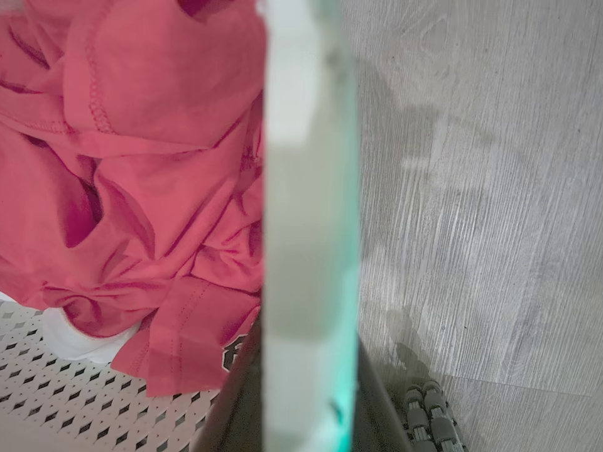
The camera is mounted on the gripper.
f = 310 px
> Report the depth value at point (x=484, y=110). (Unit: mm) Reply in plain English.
The camera is separated from point (x=484, y=110) by 289mm.
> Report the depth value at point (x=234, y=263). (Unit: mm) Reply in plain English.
The camera is separated from point (x=234, y=263) by 163mm.
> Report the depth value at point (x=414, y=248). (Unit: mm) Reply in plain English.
The camera is separated from point (x=414, y=248) by 330mm.
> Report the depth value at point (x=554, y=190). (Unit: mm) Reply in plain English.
The camera is separated from point (x=554, y=190) by 297mm.
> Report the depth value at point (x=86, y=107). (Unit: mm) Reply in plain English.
The camera is separated from point (x=86, y=107) by 117mm.
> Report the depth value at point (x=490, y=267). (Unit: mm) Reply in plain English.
The camera is separated from point (x=490, y=267) by 321mm.
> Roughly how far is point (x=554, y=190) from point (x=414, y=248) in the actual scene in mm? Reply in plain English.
The actual distance between point (x=554, y=190) and point (x=414, y=248) is close to 143mm.
